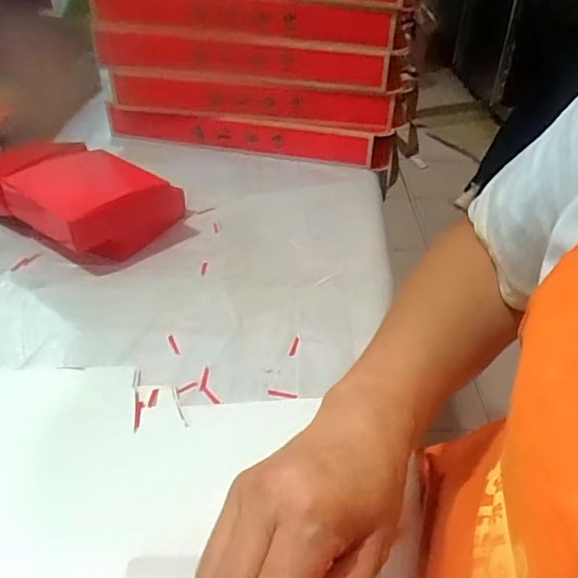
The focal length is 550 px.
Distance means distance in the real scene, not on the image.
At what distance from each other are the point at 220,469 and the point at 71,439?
0.396ft

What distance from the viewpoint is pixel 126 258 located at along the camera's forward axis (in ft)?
2.194

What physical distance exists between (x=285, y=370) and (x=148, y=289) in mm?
183

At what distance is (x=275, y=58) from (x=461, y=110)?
1790 millimetres

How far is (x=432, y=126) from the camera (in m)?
2.302

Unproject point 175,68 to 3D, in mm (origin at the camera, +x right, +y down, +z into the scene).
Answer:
(-161, -315, 825)

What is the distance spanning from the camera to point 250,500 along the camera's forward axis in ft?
0.800

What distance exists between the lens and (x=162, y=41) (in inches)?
30.86

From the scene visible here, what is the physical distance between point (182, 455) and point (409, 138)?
2.489ft

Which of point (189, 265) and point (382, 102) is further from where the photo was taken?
point (382, 102)

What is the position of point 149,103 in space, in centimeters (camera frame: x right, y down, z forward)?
(-20.6, -27.6, 86.2)

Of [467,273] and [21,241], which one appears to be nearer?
[467,273]

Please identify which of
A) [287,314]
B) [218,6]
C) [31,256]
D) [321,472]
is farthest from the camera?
[218,6]

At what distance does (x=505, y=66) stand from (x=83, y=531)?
249.5cm

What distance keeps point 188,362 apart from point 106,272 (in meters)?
0.175

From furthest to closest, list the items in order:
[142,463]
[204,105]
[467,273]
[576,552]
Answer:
[204,105], [142,463], [467,273], [576,552]

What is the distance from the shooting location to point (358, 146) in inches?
34.36

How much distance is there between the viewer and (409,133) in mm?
997

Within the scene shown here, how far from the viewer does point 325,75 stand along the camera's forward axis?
2.662 ft

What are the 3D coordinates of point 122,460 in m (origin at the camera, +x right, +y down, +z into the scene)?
(-0.125, 0.131, 0.428)

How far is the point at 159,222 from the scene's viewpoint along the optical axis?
2.270 ft

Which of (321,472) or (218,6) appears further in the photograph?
(218,6)

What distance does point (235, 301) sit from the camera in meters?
0.601
